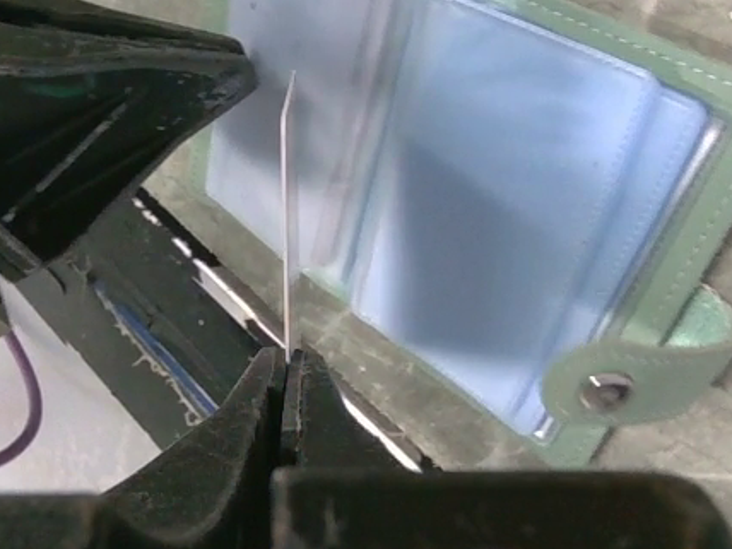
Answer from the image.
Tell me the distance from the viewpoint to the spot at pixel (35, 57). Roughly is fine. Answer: Roughly 6 inches from the viewpoint.
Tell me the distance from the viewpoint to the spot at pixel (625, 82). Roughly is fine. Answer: Roughly 6 inches from the viewpoint.
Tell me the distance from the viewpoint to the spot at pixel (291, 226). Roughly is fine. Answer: Roughly 9 inches from the viewpoint.
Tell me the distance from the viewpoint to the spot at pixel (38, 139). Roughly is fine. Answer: Roughly 7 inches from the viewpoint.
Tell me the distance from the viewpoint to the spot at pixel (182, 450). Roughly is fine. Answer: Roughly 4 inches from the viewpoint.
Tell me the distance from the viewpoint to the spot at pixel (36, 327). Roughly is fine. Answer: Roughly 16 inches from the viewpoint.
